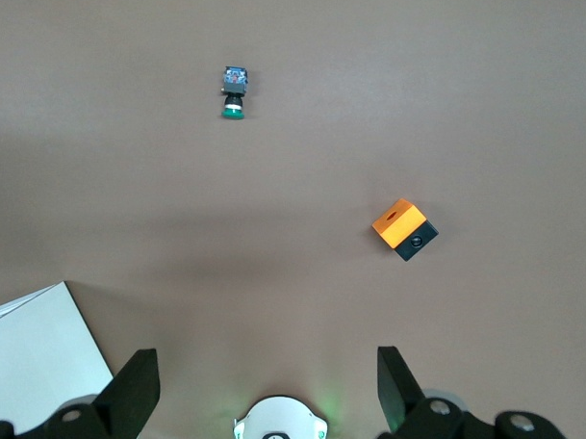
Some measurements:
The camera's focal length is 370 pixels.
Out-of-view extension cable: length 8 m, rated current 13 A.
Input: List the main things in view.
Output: Orange-and-black block, small blue device with a green end, white panel, white domed object, black gripper fingers
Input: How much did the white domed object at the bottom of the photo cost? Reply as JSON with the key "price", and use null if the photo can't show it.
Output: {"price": null}
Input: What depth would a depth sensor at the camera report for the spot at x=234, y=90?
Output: 0.607m.
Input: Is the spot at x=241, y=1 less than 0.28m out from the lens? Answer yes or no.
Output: No.
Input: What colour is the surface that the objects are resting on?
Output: Greyish beige
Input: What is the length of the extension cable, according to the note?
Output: The extension cable is 8 m long.
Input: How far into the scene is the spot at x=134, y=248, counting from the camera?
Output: 0.692m.
